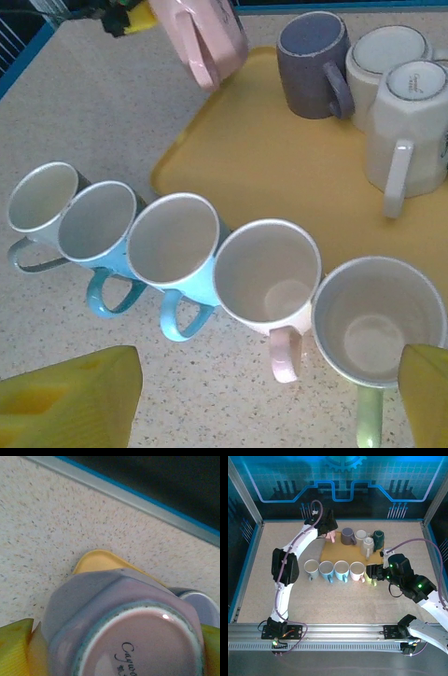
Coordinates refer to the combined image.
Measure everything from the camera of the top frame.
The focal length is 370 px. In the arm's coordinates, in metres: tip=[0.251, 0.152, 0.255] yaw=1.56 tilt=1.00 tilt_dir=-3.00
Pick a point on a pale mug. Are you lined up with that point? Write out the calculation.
Pale mug: pixel (378, 322)
Where the gripper would land if it went straight down: (339, 413)
Error right in the image ≈ 0.041 m
Error up in the image ≈ 0.071 m
Image right, in the arm's axes = (cos(yaw), sin(yaw)) = (cos(1.56), sin(1.56)) = (0.011, 1.000)
Image up, in the arm's axes = (-sin(yaw), cos(yaw)) = (-1.000, 0.011)
Move = error right · image right + error up · image up = 0.041 · (0.011, 1.000) + 0.071 · (-1.000, 0.011) = (-0.071, 0.042) m
Goal = tip + move = (0.251, 0.152) + (-0.071, 0.042) = (0.180, 0.194) m
Length of the move = √((-0.071)² + 0.042²) = 0.082 m
Lined up (within 0.02 m)? 0.082 ≥ 0.02, so no
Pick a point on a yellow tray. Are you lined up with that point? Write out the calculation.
Yellow tray: pixel (245, 159)
Where the gripper would land if it went straight down: (339, 413)
Error right in the image ≈ -0.083 m
Error up in the image ≈ 0.278 m
Image right, in the arm's axes = (cos(yaw), sin(yaw)) = (cos(1.56), sin(1.56)) = (0.011, 1.000)
Image up, in the arm's axes = (-sin(yaw), cos(yaw)) = (-1.000, 0.011)
Move = error right · image right + error up · image up = -0.083 · (0.011, 1.000) + 0.278 · (-1.000, 0.011) = (-0.279, -0.080) m
Goal = tip + move = (0.251, 0.152) + (-0.279, -0.080) = (-0.028, 0.072) m
Length of the move = √((-0.279)² + (-0.080)²) = 0.290 m
Lined up (within 0.02 m)? 0.290 ≥ 0.02, so no
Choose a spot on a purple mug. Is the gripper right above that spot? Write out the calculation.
Purple mug: pixel (313, 57)
Where the gripper would land if it went straight down: (339, 413)
Error right in the image ≈ 0.015 m (as if seen from straight overhead; perspective puts the point's pixel left of the landing spot)
Error up in the image ≈ 0.321 m
Image right, in the arm's axes = (cos(yaw), sin(yaw)) = (cos(1.56), sin(1.56)) = (0.011, 1.000)
Image up, in the arm's axes = (-sin(yaw), cos(yaw)) = (-1.000, 0.011)
Move = error right · image right + error up · image up = 0.015 · (0.011, 1.000) + 0.321 · (-1.000, 0.011) = (-0.321, 0.019) m
Goal = tip + move = (0.251, 0.152) + (-0.321, 0.019) = (-0.070, 0.171) m
Length of the move = √((-0.321)² + 0.019²) = 0.322 m
Lined up (within 0.02 m)? 0.322 ≥ 0.02, so no
